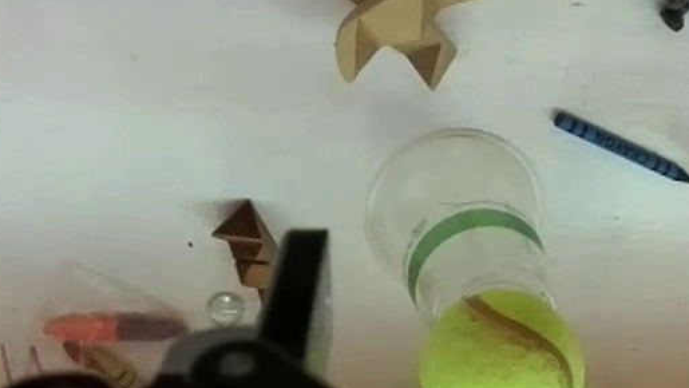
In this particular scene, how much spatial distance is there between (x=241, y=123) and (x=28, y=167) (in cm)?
10.4

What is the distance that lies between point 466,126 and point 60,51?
7.75 inches

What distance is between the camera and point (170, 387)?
0.119 m

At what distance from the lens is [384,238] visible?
50.6cm

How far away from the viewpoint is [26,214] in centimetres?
49.5

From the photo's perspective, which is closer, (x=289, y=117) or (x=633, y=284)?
(x=289, y=117)

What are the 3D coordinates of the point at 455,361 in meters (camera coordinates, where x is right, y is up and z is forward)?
(0.042, -0.062, 0.367)

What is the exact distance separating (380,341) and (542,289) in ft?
0.506

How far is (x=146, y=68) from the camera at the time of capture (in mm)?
468

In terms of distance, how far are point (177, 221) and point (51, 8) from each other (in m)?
0.120

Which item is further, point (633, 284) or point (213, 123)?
point (633, 284)

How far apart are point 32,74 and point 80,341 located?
0.464ft

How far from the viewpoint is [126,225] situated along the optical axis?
50.1 cm

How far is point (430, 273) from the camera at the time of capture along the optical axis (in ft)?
1.396

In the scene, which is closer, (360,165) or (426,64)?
(426,64)

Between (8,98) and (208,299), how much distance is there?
14.1 centimetres

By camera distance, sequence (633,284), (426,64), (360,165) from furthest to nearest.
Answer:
(633,284) → (360,165) → (426,64)

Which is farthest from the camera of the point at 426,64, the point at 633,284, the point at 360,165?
the point at 633,284

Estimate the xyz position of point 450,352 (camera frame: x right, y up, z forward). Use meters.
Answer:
(0.040, -0.059, 0.369)

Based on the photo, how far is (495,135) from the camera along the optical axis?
494 millimetres

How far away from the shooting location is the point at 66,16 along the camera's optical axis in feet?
1.493

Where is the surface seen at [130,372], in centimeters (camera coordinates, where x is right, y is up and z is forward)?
(-11.1, -9.3, 53.1)

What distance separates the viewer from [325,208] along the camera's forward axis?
0.504 m
